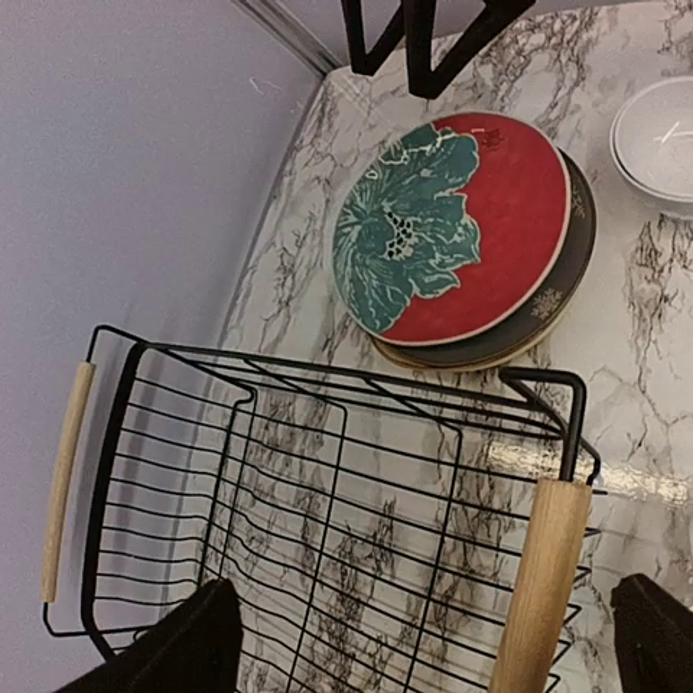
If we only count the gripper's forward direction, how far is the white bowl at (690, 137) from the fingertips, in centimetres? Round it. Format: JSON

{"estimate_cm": 29}

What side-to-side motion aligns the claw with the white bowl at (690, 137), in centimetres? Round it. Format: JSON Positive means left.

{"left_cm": -20}

